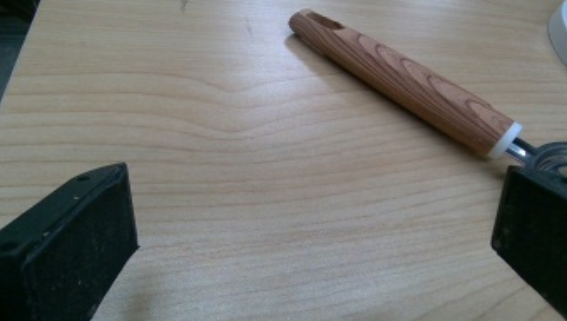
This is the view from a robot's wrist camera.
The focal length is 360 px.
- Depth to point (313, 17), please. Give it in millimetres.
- About 193 millimetres.
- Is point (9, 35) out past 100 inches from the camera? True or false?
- False.
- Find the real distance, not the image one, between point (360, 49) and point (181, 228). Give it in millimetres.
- About 120 millimetres.
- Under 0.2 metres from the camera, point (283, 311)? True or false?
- True.
